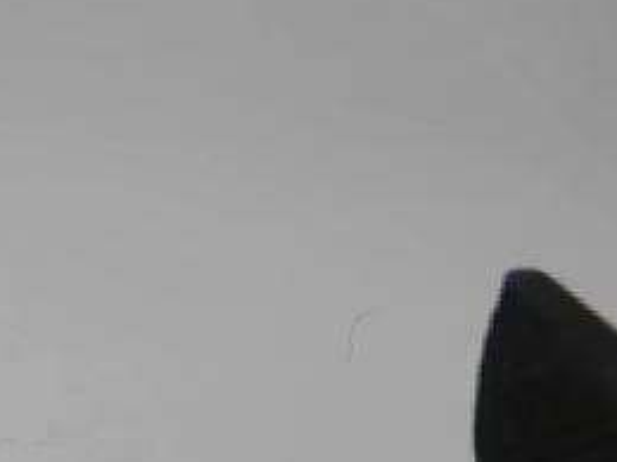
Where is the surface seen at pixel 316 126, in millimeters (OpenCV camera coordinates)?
(3, -37, 418)

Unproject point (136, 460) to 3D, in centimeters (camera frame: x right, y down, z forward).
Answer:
(-5.0, 6.7, 34.3)

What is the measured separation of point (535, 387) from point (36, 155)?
1.011 ft

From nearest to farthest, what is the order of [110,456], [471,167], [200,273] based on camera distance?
[110,456]
[200,273]
[471,167]

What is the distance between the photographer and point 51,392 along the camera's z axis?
13.76 inches

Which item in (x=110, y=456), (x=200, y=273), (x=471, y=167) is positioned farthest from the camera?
(x=471, y=167)

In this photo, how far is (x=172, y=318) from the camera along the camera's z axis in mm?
368

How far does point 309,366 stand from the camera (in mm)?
367

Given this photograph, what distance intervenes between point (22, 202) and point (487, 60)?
0.602 ft

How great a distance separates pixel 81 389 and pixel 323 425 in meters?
0.073

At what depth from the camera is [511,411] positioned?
0.379 ft

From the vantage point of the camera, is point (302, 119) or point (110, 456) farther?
point (302, 119)

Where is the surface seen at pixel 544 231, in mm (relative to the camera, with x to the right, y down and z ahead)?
(80, -1, 408)

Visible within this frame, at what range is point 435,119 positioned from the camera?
0.427m

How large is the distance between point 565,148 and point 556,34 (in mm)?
55

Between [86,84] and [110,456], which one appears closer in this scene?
[110,456]

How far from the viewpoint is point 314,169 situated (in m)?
0.407

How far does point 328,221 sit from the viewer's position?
396mm

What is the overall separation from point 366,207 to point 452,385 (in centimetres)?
6.8

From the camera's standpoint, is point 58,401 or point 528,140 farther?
point 528,140

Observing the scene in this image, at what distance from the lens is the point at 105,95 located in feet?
1.348

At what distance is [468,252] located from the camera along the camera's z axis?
39.8 cm

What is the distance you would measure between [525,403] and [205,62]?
1.077ft
